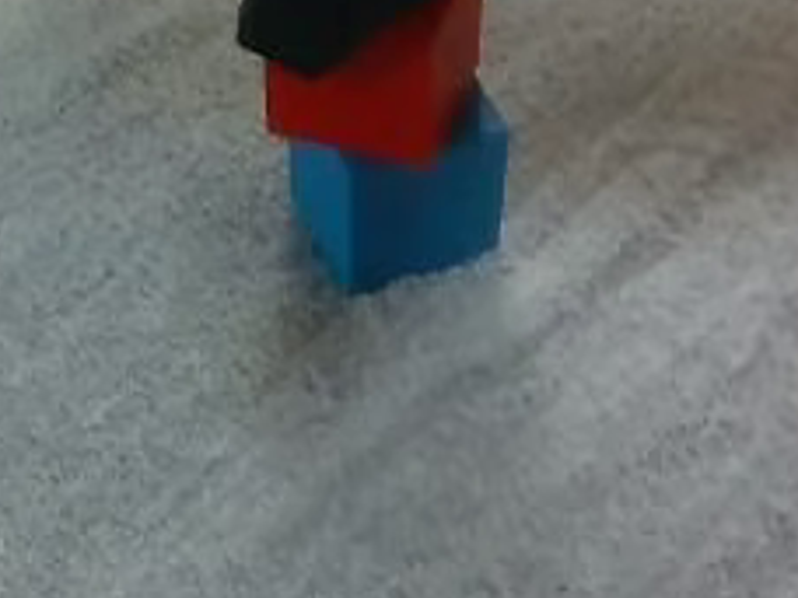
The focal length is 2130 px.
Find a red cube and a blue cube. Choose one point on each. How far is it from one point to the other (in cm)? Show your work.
Red cube: at (383, 82), depth: about 41.6 cm
Blue cube: at (400, 208), depth: about 44.3 cm
Gap across the image: about 2.3 cm
Depth gap = 44.3 - 41.6 = 2.7 cm
Straight-line distance = sqrt(gap across the image^2 + depth gap^2) = sqrt(2.3^2 + 2.7^2) = 3.5 cm
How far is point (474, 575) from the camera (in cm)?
40.7
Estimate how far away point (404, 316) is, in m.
0.451
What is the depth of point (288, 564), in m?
0.414
